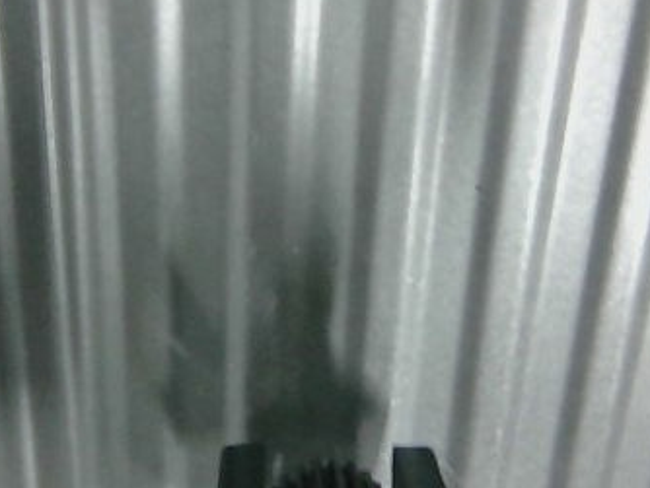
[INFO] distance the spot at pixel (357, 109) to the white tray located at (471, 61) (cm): 2
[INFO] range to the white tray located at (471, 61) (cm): 14
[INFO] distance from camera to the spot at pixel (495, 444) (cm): 17
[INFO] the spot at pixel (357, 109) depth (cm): 14
